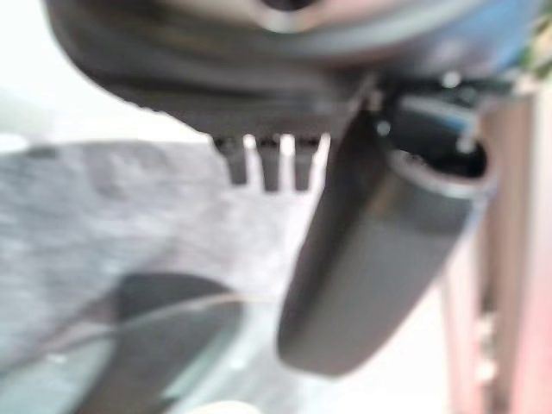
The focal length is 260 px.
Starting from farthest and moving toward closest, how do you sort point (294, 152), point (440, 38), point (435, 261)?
point (294, 152), point (435, 261), point (440, 38)

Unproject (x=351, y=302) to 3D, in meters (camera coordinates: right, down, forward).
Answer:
(0.018, 0.024, 0.074)

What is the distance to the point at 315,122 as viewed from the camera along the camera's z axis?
0.068 meters

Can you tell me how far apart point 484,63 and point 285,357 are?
106 millimetres

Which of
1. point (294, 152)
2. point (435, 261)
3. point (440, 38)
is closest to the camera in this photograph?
point (440, 38)

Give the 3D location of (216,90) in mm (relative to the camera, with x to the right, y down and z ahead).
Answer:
(-15, -27, 56)

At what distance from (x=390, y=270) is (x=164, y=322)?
0.268m

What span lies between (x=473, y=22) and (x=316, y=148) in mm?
104

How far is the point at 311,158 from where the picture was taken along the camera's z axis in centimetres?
14.7

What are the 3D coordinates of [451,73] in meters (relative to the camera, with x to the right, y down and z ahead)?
(0.028, -0.025, 0.045)

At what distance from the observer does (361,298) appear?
72mm

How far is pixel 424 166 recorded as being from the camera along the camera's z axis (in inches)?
2.05

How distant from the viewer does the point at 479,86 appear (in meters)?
0.049

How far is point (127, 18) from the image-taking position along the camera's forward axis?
3.9cm

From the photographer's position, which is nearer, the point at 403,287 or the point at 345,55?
the point at 345,55

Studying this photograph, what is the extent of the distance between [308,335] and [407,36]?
0.084 meters

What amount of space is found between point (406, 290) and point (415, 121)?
0.043 metres

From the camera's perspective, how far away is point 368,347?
0.289 feet

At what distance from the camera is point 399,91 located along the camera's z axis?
4.9 cm

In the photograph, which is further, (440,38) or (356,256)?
(356,256)

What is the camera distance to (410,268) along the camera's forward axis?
64mm
